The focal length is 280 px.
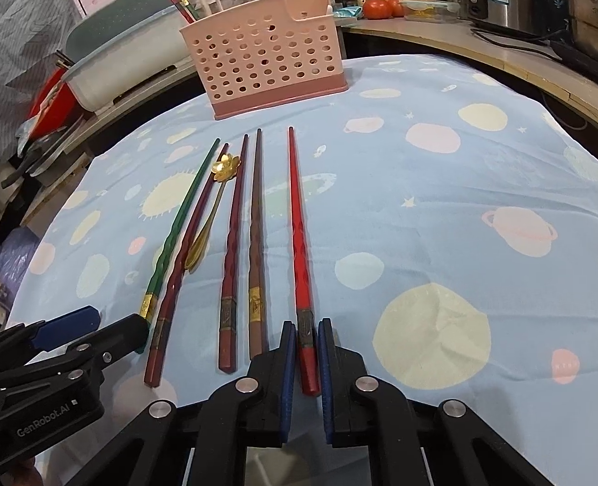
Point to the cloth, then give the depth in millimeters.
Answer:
(445, 236), 140 millimeters

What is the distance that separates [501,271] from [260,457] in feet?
0.470

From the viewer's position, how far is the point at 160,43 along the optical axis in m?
0.517

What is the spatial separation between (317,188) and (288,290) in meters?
0.081

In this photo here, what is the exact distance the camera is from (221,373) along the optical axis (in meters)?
0.121

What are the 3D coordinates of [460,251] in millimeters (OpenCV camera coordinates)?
(84, 4, 131)

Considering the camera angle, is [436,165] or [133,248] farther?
[133,248]

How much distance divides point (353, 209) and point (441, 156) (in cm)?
8.8

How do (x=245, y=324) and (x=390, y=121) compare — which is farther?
(x=390, y=121)

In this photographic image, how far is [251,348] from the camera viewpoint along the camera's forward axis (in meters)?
0.123

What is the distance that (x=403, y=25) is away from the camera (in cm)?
50.4

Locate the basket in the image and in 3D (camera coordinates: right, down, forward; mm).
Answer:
(263, 68), at (-45, -214, 296)

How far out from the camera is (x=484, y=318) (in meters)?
0.104

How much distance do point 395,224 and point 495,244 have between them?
0.059 meters

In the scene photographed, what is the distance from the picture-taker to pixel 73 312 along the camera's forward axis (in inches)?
5.77

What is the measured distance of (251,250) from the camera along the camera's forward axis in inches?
6.51

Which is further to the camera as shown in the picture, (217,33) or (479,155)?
(217,33)

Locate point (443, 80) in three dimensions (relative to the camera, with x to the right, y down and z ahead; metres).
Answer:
(0.184, -0.217, 0.289)

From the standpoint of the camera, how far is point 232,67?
29.6 cm
